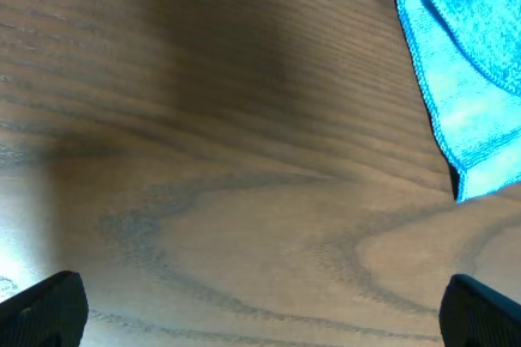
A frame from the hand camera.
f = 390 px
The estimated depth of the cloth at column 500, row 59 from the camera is 25 centimeters.
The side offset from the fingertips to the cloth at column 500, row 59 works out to 16 centimeters right.
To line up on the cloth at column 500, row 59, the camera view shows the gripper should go up.
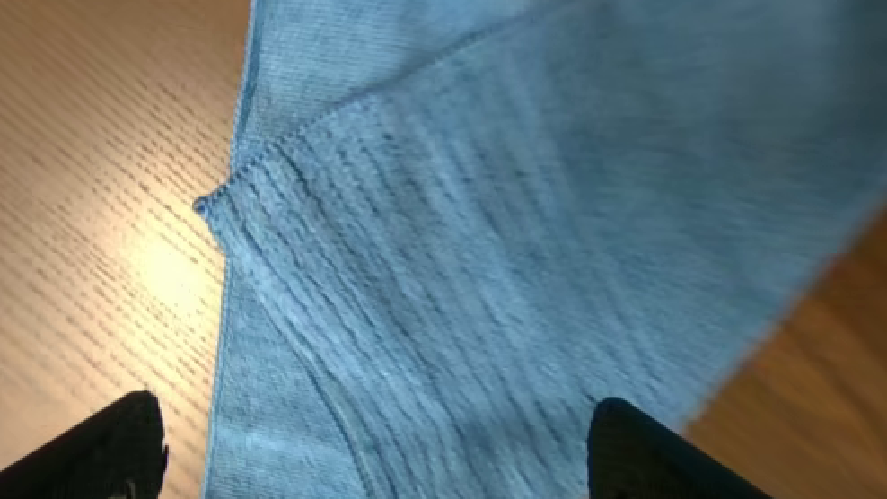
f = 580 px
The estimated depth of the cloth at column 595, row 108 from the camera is 18 centimeters.
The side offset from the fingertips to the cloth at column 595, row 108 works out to 7 centimeters right.
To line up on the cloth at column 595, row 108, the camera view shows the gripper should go up.
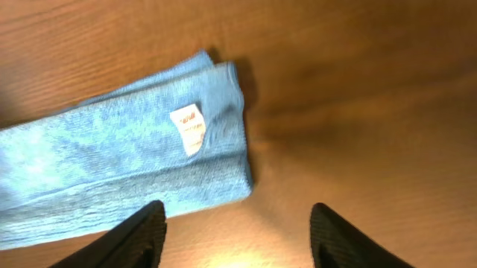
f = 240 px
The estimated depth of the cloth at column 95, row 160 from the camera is 20 centimeters.
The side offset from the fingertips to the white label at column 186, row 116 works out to 4 centimeters left.
